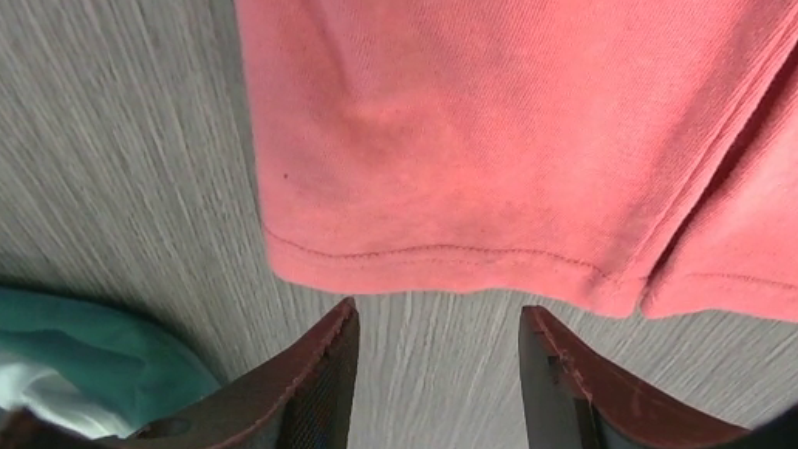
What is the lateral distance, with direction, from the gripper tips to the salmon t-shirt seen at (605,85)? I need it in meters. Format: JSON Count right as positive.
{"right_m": 0.039}
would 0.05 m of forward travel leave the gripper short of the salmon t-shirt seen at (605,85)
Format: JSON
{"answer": false}
